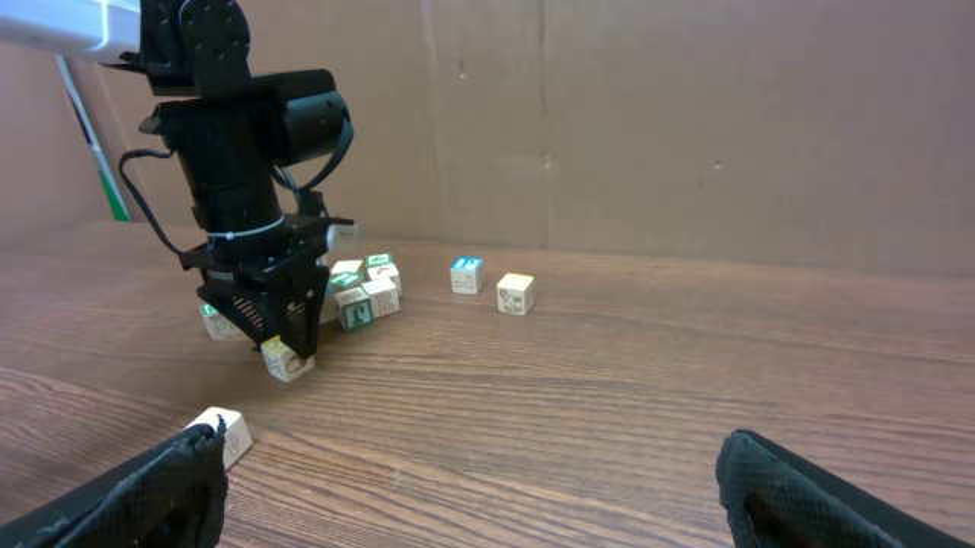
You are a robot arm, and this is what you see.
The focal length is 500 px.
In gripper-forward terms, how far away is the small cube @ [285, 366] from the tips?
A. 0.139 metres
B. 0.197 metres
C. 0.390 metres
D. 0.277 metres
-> D
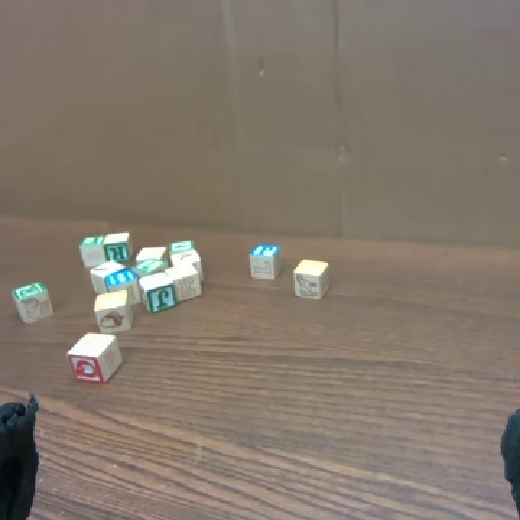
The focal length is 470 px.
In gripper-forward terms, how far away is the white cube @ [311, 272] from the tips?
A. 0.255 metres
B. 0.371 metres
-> B
